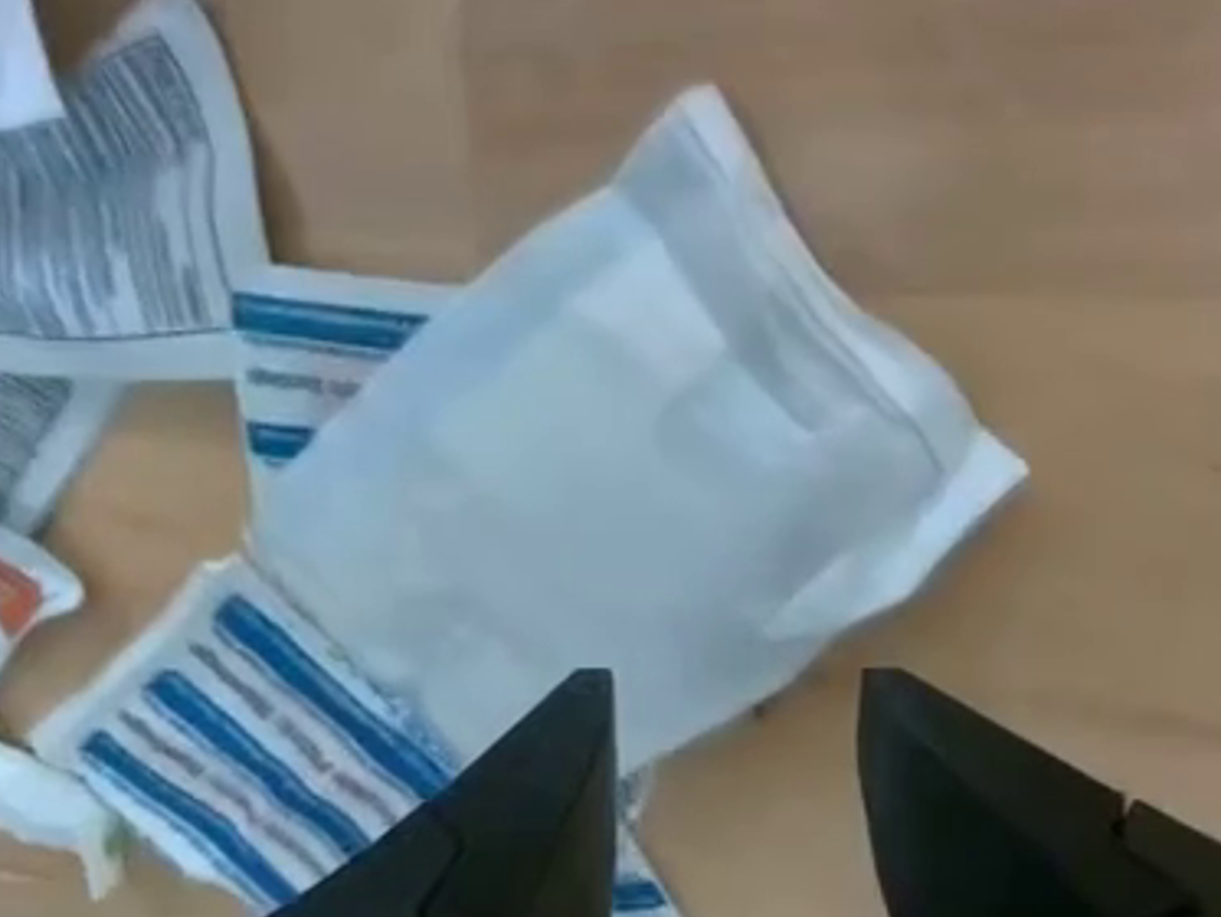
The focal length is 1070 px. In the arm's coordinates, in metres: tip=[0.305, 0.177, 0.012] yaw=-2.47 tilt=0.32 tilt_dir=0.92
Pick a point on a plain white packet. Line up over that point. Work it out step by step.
Plain white packet: pixel (603, 489)
Going straight down, the gripper lands at: (794, 653)
Offset right in the image: about -0.023 m
Offset up in the image: about 0.017 m
Image right, in the arm's axes = (cos(yaw), sin(yaw)) = (cos(-2.47), sin(-2.47)) = (-0.783, -0.622)
Image up, in the arm's axes = (-sin(yaw), cos(yaw)) = (0.622, -0.783)
Move = offset right * image right + offset up * image up = -0.023 * (-0.783, -0.622) + 0.017 * (0.622, -0.783) = (0.029, 0.001) m
Goal = tip + move = (0.305, 0.177) + (0.029, 0.001) = (0.334, 0.178) m
Distance to move = sqrt(0.029^2 + 0.001^2) = 0.029 m
Lined up before the move (within 0.02 m)? 0.029 >= 0.02, so no
